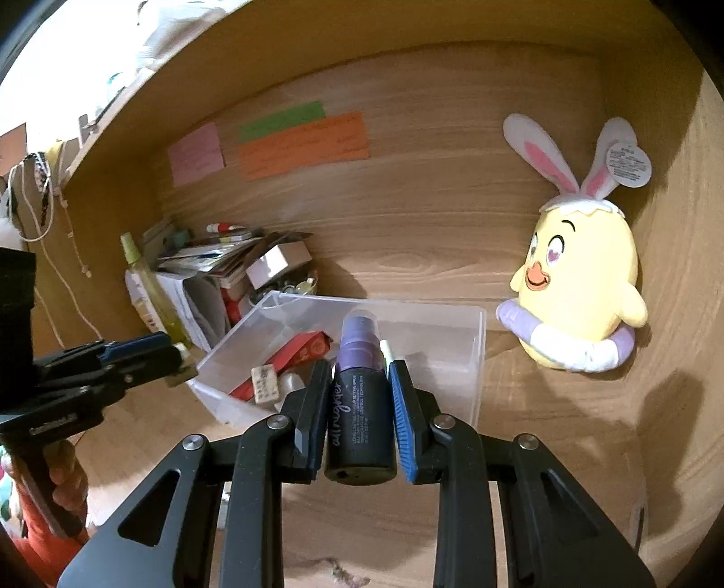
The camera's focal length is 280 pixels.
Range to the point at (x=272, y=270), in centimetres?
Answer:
37.3 centimetres or so.
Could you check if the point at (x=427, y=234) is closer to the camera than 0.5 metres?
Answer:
yes
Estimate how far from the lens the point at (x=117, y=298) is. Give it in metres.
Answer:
The camera is 0.394 metres from the point at (x=117, y=298).
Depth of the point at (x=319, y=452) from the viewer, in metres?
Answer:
The point at (x=319, y=452) sits about 0.074 metres away.
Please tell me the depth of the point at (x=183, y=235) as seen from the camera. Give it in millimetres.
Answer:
The camera is 466 millimetres from the point at (x=183, y=235).
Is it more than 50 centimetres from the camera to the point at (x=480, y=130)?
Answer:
no
